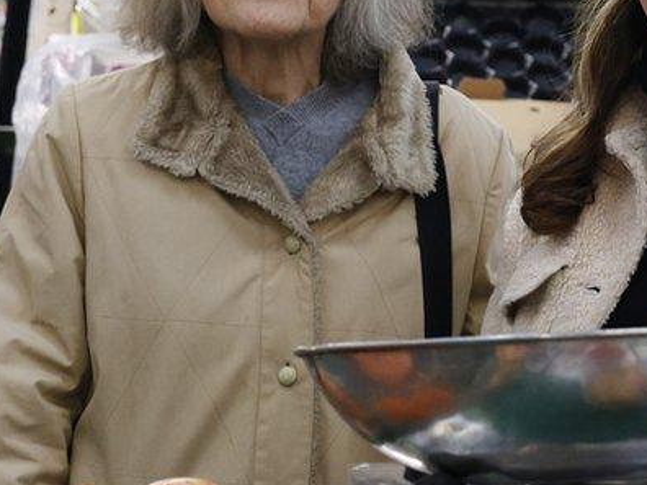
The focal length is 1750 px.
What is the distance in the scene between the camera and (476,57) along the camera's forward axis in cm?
377

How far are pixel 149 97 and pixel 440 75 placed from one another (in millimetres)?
1338

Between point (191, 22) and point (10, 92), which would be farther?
point (10, 92)

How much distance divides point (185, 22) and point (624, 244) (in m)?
0.81

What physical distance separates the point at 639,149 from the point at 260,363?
0.66 m

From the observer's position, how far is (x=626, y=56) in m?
2.12

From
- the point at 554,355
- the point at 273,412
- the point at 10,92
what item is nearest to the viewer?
the point at 554,355

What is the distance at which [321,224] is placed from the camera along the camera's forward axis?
2.45 m

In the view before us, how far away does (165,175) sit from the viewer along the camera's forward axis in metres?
2.47

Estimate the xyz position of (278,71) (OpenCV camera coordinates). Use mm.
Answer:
(-65, -248, 2525)

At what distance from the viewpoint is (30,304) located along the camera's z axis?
96.7 inches

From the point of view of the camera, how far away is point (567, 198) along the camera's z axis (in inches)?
81.5

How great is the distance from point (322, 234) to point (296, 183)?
3.4 inches

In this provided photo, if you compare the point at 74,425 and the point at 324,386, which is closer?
the point at 324,386

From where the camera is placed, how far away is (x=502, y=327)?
213 centimetres

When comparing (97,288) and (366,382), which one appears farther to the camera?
(97,288)

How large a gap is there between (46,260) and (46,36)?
147cm

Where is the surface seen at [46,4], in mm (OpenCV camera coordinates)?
(-609, -525, 3863)

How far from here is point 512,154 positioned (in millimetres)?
2651

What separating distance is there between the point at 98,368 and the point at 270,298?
0.26 meters

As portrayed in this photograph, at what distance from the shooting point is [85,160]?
248cm

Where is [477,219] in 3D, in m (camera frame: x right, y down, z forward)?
(0.22, -0.03, 2.54)

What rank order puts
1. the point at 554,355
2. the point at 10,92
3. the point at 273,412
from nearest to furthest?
the point at 554,355 < the point at 273,412 < the point at 10,92
